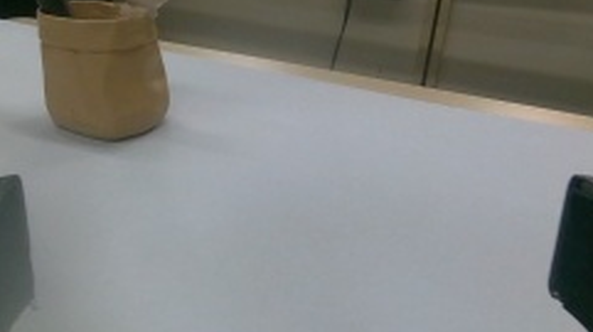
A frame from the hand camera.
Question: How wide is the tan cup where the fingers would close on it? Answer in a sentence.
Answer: The tan cup is roughly 7.6 cm across.

